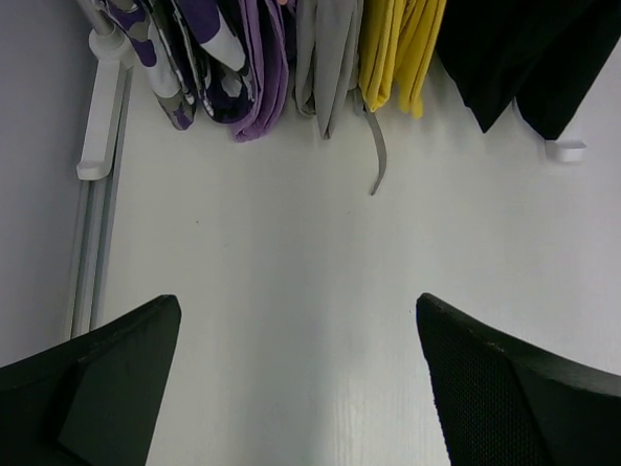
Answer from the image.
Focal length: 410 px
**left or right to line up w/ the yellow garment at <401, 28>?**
Right.

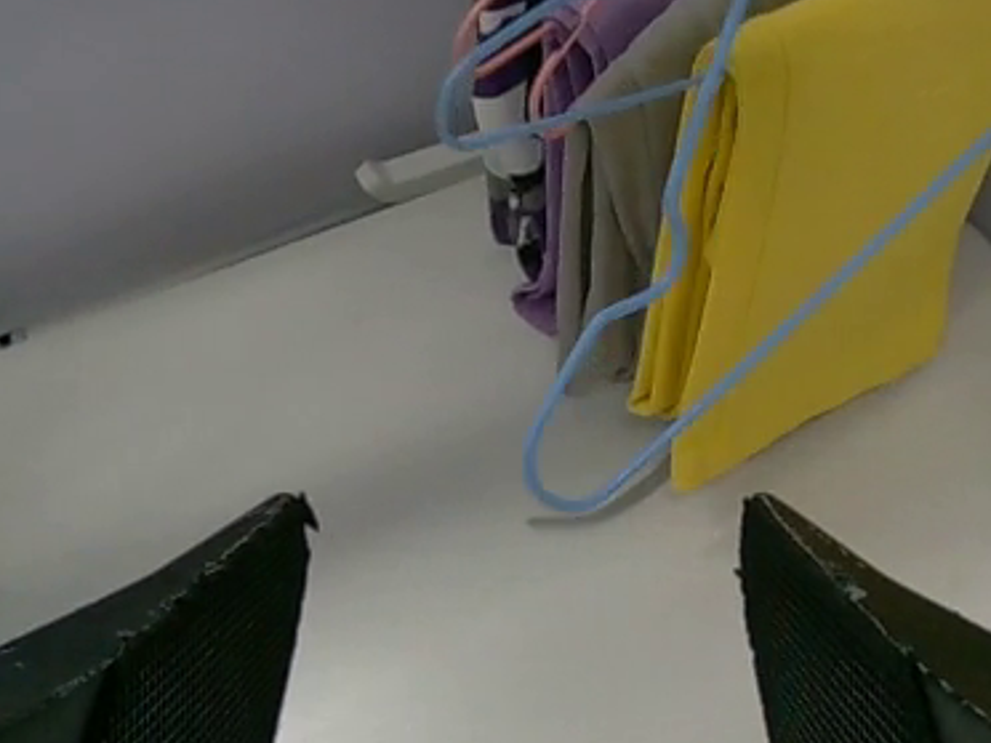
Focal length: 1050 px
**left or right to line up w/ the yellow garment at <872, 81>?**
Right.

